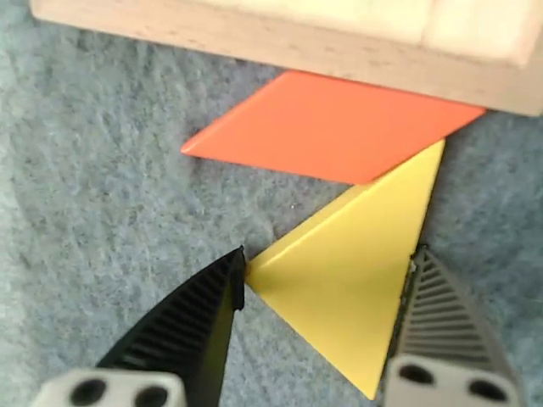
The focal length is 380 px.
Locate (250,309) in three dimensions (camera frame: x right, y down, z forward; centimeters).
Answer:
(-0.7, 3.6, 12.9)

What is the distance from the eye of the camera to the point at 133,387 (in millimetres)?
71

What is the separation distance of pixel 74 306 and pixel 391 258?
0.11m

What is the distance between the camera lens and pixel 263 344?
135 mm

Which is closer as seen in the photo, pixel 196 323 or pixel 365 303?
pixel 196 323

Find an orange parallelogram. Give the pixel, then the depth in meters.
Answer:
[322, 127], 0.093 meters

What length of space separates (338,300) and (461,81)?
0.226 ft

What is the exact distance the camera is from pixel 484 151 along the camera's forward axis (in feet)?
0.33

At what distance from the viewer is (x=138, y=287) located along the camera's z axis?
129 millimetres

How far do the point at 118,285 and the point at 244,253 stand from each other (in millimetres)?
45

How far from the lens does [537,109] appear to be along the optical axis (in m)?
0.09

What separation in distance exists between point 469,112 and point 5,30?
4.62 inches

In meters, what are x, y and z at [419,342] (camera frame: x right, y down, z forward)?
(0.033, 0.031, 0.085)

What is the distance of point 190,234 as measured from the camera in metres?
0.12

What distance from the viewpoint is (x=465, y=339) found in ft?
0.27

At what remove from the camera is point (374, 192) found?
0.332 feet

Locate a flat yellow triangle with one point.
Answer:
[348,281]

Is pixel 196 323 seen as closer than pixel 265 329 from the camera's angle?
Yes

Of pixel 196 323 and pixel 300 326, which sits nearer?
pixel 196 323
